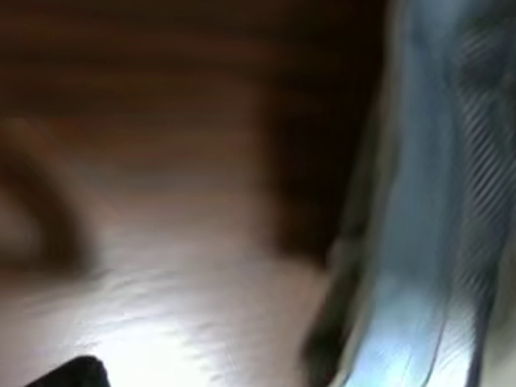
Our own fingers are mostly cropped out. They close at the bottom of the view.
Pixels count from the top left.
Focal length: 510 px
To point right at the blurred waistband at (436, 279), I need to shift 2.6 centimeters right and 0.3 centimeters up.
The fingertips would come level with the blurred waistband at (436, 279) after a forward move of 2.9 centimeters.
